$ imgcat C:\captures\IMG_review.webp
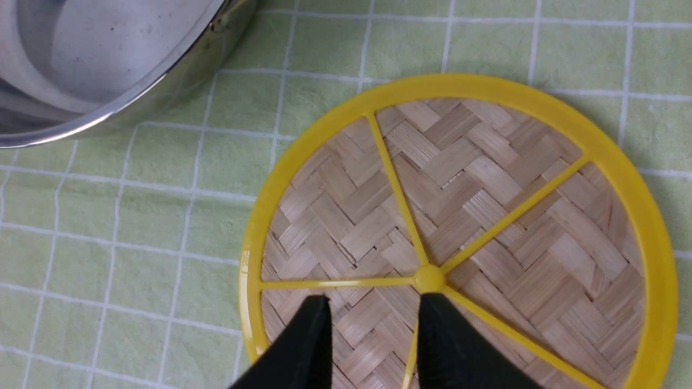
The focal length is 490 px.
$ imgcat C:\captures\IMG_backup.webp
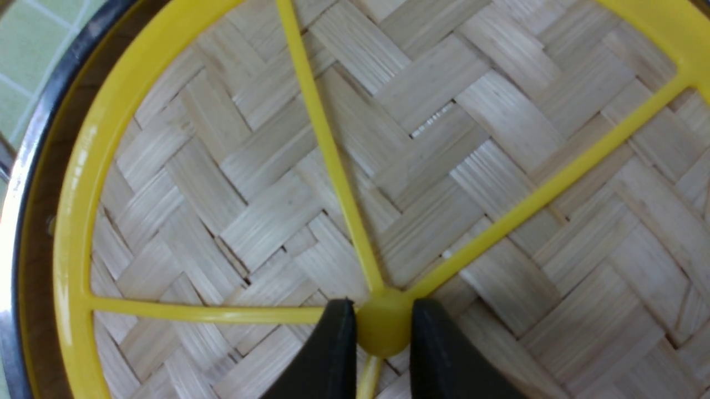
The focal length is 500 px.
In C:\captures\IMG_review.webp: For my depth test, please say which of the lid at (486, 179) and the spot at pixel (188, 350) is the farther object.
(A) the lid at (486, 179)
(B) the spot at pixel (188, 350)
(B)
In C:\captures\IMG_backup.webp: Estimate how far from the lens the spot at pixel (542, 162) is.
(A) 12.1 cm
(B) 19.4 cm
(A)
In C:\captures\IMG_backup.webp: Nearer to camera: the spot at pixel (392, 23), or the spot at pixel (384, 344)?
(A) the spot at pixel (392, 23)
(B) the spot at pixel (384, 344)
(B)
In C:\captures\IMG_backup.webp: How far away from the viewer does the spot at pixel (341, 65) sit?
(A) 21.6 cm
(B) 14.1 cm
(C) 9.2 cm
(B)
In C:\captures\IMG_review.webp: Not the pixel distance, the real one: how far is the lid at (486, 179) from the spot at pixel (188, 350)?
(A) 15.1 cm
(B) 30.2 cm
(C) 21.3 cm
(C)
